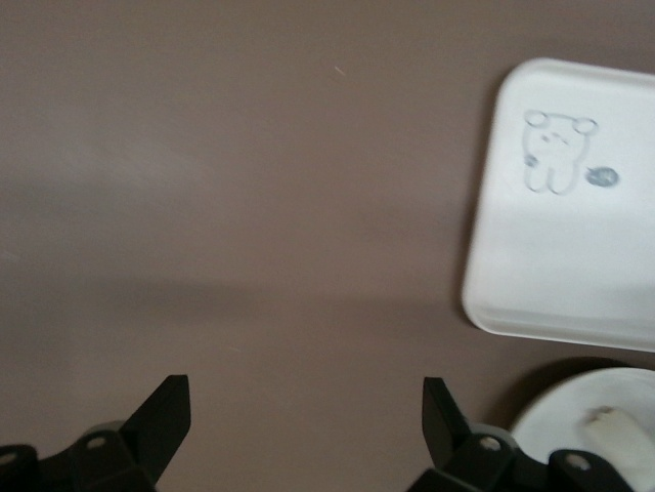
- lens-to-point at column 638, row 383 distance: 33.7 cm
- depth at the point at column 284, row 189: 31.9 cm
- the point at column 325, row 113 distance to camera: 31.2 cm
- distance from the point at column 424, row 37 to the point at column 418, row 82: 3.4 cm
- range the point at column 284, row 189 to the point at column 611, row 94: 27.2 cm
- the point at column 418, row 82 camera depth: 31.1 cm
